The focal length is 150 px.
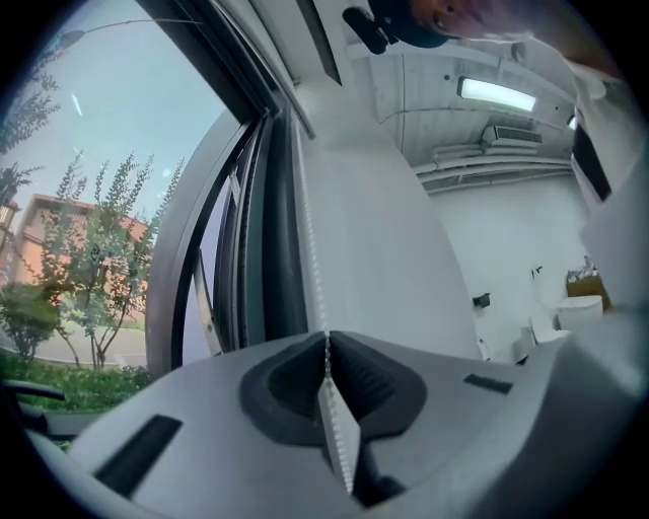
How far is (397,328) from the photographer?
0.581ft

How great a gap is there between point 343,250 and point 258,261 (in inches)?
4.86

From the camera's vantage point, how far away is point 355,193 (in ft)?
0.830

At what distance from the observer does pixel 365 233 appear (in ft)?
0.746

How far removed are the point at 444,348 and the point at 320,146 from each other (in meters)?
0.454

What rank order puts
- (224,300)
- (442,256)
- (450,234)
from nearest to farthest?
(442,256), (224,300), (450,234)

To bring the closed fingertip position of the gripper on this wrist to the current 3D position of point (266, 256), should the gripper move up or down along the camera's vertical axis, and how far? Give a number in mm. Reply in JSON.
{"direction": "up", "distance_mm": 56}

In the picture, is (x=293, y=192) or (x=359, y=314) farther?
(x=293, y=192)

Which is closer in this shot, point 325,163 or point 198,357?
point 198,357

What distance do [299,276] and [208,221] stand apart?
22.9cm

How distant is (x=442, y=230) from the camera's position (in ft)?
0.623

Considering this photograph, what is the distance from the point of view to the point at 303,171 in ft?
1.012

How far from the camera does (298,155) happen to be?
33.4 cm

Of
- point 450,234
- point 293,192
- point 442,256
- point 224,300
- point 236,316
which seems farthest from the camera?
point 450,234

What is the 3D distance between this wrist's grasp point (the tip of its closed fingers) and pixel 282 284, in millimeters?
116

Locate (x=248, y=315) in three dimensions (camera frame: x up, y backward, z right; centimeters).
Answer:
(-6.5, -15.5, -8.6)

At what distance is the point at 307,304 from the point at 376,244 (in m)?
0.135

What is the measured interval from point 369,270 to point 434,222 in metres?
0.123

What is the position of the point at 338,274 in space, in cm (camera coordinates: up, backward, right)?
(-2.3, -22.3, 1.8)

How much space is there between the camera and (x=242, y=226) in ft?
0.640

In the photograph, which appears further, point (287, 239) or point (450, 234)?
point (450, 234)

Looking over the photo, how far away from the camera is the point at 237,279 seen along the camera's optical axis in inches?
6.65

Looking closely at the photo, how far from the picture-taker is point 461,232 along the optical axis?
1579 millimetres

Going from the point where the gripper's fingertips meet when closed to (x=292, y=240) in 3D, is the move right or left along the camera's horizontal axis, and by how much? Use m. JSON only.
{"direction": "left", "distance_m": 0.060}

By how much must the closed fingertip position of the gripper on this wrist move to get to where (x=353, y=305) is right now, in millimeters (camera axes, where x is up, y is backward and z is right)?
(-12, -93, 30)

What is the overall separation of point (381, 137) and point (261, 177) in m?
0.270

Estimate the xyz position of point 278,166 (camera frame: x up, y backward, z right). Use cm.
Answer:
(19.3, -28.4, -9.9)
